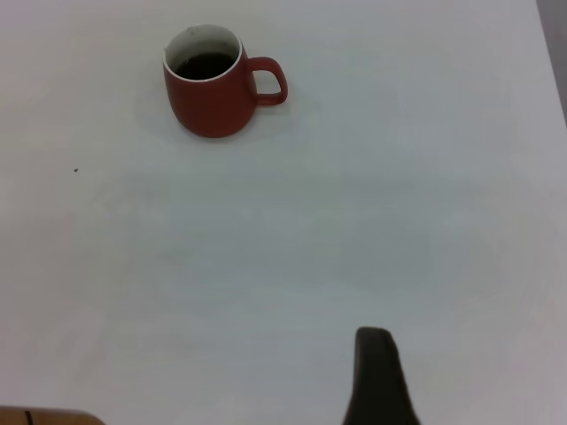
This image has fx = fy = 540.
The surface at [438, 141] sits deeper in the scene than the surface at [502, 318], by 3.9 inches.
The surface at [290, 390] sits 18.3 inches from the camera.
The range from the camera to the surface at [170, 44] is 22.3 inches.
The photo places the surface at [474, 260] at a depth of 20.4 inches.
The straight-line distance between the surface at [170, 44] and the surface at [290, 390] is 14.4 inches.
